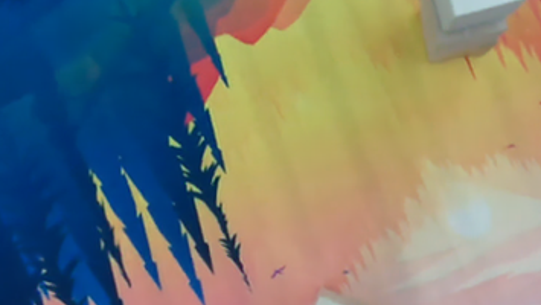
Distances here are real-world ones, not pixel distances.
### Distance of the point at 454,40 relative to the point at 406,80? Roughly is fine.
0.06 m

### how far is the point at 491,218 from the point at 322,96 in real life
Roughly is fine.
0.11 m

### Determine the distance from the point at 294,147 to the point at 410,124. Roughly is fine.
0.06 m

### Let me know the depth of the point at 454,40. Roughly is fine.
0.30 m

### What depth would a depth sensor at the camera report for the point at 322,96? Roughly is fine.
0.36 m

### Quick one: depth of the point at 491,218? Roughly is fine.
0.35 m

### What's the camera's distance to the point at 410,124? Roughly is fine.
0.35 m

